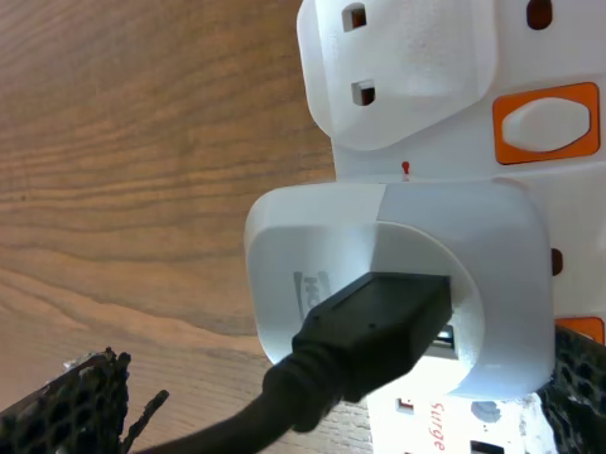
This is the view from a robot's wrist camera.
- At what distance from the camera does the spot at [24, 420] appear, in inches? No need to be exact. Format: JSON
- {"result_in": 3}
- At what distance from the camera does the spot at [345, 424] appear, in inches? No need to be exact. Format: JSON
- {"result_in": 7}
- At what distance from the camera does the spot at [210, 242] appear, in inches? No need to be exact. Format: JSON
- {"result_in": 7}
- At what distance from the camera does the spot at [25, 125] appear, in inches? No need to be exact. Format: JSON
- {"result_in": 9}
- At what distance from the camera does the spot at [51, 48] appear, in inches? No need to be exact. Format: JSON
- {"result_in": 8}
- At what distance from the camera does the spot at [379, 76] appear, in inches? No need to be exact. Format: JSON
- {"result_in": 4}
